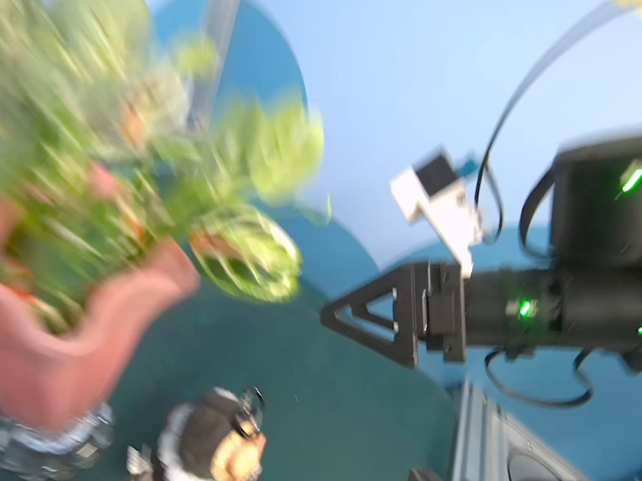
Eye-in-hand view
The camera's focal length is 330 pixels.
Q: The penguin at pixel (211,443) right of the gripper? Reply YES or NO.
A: NO
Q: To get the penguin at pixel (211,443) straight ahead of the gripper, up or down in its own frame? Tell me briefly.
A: It's down in the gripper's frame.
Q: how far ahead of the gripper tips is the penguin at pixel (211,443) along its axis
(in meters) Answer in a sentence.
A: The fingertips would draw even with the penguin at pixel (211,443) after a forward move of 0.121 m.
